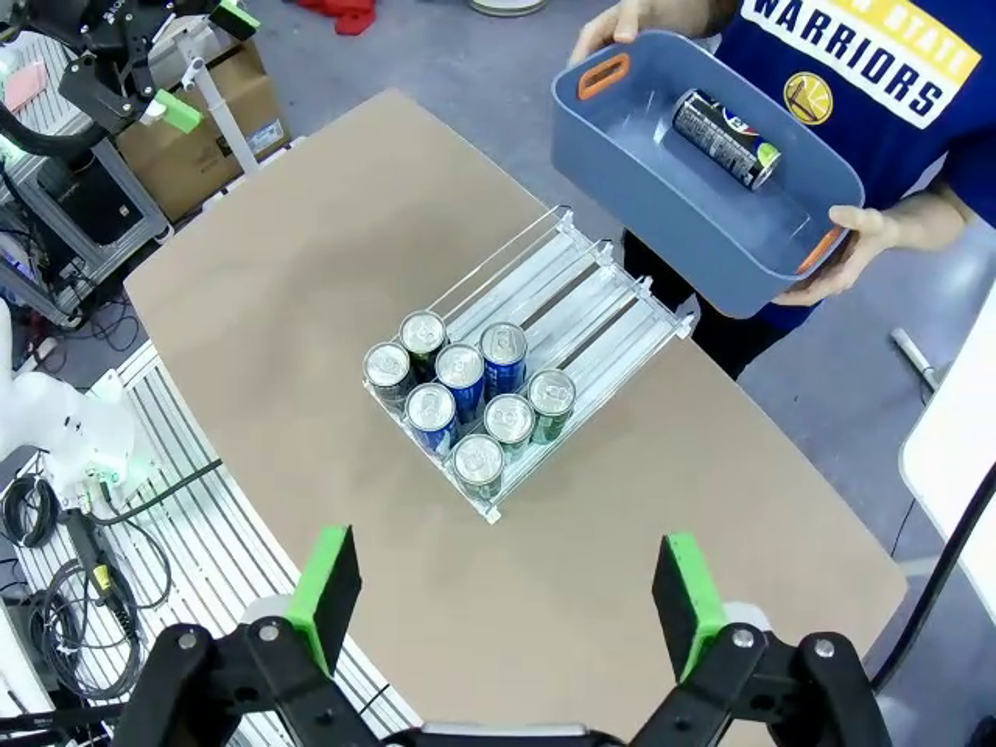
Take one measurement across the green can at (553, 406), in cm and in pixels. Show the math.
Actual span ≈ 4.2 cm
Opposite edges: (533, 406), (573, 406)
Apparent span = 573 − 533 = 40 px
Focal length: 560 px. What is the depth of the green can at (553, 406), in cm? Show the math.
Distance from the camera = focal length × actual span / apparent span = 560 × 4.2 / 40 = 58.8 cm
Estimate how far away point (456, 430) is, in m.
0.652
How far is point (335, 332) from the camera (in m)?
0.756
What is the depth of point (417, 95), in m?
2.021
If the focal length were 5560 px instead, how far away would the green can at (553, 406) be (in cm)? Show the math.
Distance from the camera = focal length × actual span / apparent span = 5560 × 4.2 / 40 = 583.8 cm
